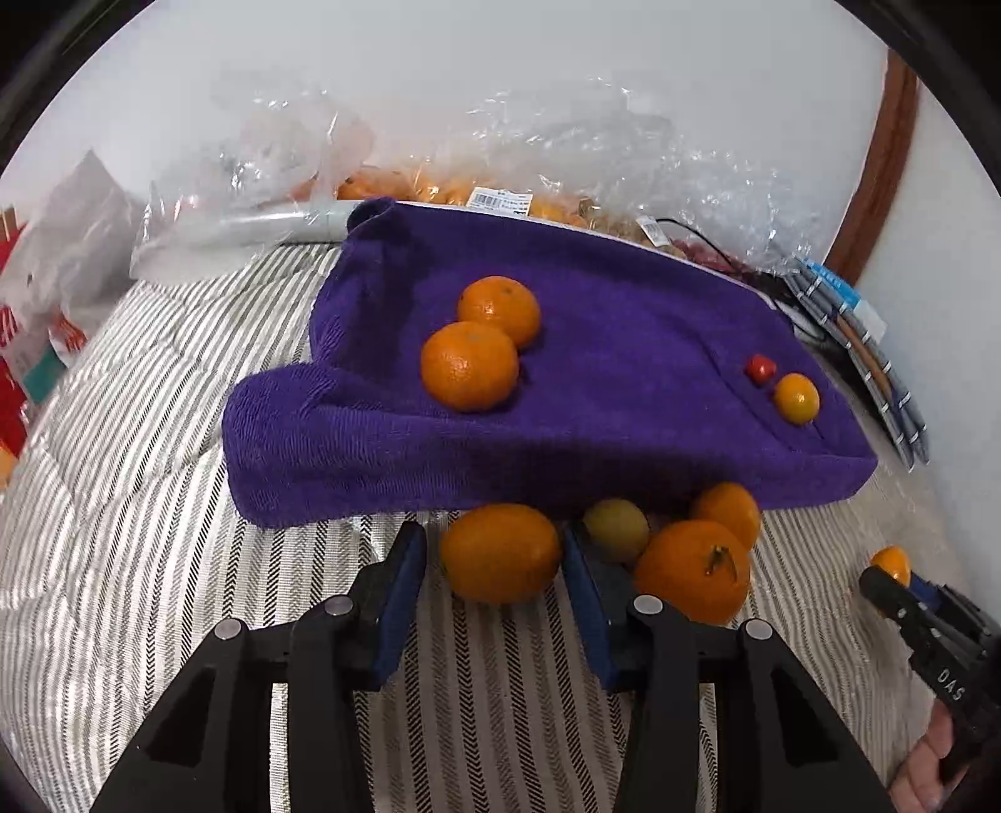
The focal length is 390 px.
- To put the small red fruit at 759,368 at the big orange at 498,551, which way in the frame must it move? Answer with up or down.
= down
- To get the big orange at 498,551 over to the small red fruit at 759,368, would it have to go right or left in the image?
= right
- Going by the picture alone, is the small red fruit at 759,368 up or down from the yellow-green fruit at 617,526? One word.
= up
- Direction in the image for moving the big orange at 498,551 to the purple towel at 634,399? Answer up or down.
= up
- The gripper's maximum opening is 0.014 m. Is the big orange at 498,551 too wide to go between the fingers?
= yep
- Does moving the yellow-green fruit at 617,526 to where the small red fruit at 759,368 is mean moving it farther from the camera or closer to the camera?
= farther
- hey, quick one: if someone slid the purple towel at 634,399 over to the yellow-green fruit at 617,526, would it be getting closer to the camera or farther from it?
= closer
